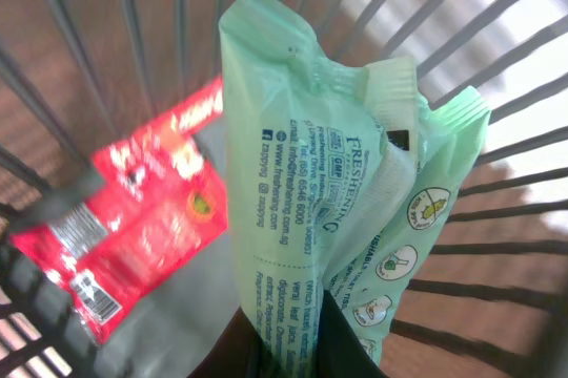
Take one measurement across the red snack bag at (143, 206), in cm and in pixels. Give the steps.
True size ≈ 15.9 cm
Endpoints: (58, 285), (199, 155)
Size in pixels = √((199 - 58)² + (285 - 155)²) = 192 px
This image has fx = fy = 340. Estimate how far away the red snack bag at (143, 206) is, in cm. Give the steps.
Depth = focal length × true size / size in pixels = 340 × 15.9 / 192 = 28.2 cm
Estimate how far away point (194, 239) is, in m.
0.311
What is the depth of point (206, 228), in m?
0.318
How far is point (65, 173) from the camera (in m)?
0.284
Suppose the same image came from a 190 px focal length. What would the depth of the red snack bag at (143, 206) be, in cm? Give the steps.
Depth = focal length × true size / size in pixels = 190 × 15.9 / 192 = 15.7 cm
